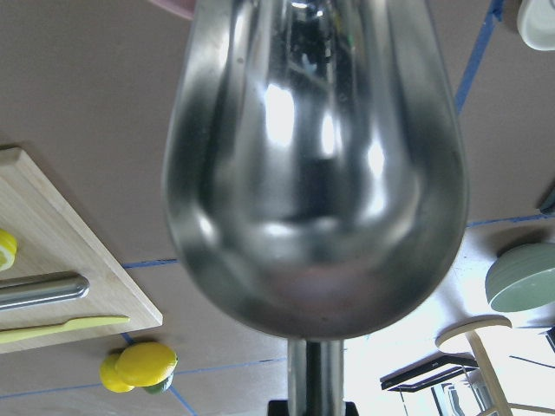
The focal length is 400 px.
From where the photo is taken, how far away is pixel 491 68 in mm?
311

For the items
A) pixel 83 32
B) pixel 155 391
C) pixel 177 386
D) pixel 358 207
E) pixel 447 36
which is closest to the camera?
pixel 358 207

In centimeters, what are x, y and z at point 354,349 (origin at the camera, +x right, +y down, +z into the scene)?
(15.1, 28.6, 80.1)

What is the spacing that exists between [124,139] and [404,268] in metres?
0.275

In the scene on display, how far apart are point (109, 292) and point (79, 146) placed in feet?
0.713

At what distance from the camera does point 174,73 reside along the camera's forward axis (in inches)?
10.95

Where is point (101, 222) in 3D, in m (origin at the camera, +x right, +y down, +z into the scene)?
(-0.174, 0.015, 0.393)

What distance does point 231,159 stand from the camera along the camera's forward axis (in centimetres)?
9.8

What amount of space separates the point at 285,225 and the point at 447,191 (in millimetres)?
45

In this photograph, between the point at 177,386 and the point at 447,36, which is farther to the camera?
the point at 177,386

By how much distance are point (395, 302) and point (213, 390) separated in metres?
0.901

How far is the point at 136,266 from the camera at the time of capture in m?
0.463

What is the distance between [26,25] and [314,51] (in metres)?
0.228

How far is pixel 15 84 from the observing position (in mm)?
269

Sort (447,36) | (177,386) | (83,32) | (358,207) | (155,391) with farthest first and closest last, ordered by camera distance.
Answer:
(177,386), (155,391), (447,36), (83,32), (358,207)

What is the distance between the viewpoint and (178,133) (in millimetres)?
114

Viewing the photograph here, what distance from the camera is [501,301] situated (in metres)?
0.564

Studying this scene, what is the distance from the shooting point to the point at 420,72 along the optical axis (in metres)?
0.107

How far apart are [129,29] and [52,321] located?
16.10 inches

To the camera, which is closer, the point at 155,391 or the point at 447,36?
the point at 447,36

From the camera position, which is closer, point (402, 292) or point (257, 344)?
point (402, 292)

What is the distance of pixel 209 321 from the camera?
1.991ft

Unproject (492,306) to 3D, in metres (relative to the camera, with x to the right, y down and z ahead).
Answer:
(0.295, 0.138, 0.552)
